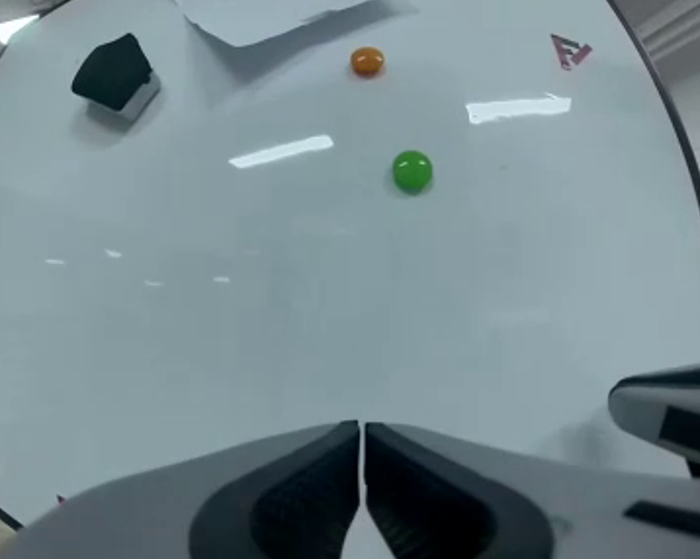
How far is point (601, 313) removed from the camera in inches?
7.62

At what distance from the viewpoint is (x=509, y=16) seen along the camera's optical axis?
0.791ft

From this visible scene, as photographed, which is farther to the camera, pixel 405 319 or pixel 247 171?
pixel 247 171

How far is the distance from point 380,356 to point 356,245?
0.08 meters

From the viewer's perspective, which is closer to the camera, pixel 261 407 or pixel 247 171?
pixel 261 407

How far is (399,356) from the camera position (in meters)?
0.20

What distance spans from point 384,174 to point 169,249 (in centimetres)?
18.4

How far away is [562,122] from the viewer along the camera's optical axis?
21.8 cm

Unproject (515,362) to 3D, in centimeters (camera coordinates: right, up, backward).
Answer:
(12.0, -6.1, -19.4)

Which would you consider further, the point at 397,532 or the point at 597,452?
the point at 597,452

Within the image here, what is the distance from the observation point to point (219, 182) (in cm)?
22.7

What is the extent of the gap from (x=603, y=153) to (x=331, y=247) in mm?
268

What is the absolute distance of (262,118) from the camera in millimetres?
234

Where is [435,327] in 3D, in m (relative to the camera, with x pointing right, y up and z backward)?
(0.060, -0.034, -0.201)

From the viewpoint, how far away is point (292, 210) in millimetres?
220

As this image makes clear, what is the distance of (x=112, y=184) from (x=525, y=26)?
0.47m

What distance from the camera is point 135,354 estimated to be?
8.36 inches

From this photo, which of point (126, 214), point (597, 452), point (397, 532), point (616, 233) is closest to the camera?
point (397, 532)

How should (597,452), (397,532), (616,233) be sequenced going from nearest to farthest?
(397,532) < (597,452) < (616,233)

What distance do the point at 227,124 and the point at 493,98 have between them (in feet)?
0.79

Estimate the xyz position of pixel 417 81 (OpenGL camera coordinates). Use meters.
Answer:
(0.059, 0.178, -0.231)

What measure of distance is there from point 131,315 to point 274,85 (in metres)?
0.24

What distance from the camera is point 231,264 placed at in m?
0.22
